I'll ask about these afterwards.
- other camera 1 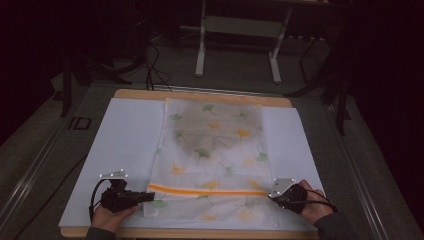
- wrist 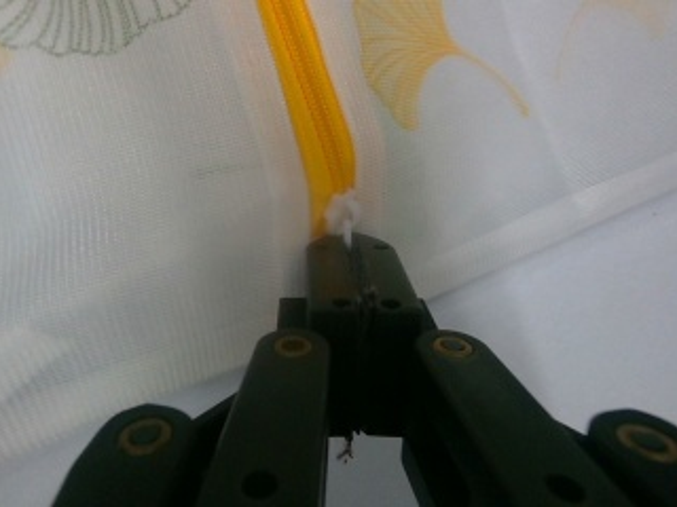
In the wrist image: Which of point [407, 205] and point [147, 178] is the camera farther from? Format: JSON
{"answer": "point [407, 205]"}

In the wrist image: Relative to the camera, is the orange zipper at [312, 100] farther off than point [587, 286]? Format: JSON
{"answer": false}

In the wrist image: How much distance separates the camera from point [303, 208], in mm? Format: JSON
{"answer_mm": 107}

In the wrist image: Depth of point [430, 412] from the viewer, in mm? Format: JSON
{"answer_mm": 68}

